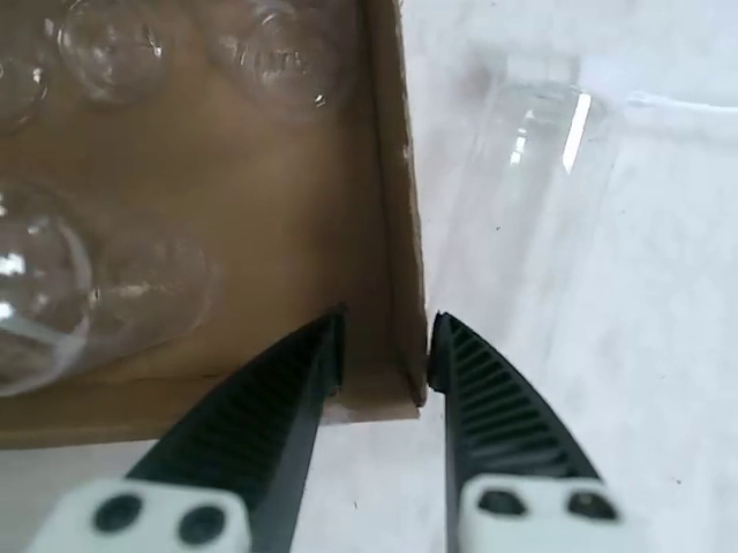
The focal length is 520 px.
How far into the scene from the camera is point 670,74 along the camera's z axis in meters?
0.211

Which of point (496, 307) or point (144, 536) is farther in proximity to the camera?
point (496, 307)

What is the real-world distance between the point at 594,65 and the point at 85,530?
0.730 feet

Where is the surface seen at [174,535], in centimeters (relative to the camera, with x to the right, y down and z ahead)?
(-2.7, 3.5, 7.0)

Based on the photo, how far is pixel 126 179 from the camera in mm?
180

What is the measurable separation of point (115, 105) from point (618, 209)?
19.1 cm

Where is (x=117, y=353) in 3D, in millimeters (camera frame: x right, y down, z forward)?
(-83, 25, 168)

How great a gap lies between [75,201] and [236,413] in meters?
0.114

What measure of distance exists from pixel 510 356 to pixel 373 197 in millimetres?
80

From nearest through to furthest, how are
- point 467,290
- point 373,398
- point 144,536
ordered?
point 144,536 < point 373,398 < point 467,290

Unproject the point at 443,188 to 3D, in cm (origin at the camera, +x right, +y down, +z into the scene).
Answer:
(2.6, -3.4, 20.1)

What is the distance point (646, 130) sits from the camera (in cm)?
20.9

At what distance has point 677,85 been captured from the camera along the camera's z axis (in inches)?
8.28

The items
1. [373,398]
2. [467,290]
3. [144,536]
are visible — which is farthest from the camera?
[467,290]

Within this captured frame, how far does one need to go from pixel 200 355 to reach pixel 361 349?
56 millimetres

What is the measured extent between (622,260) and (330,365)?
0.136 m

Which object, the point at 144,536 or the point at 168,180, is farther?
the point at 168,180

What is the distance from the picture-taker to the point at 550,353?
0.658ft

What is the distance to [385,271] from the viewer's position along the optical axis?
0.191 m

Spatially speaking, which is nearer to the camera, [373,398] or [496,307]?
[373,398]

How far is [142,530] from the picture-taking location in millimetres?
71

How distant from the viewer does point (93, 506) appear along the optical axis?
7.4 cm

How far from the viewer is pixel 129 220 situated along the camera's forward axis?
0.576 feet
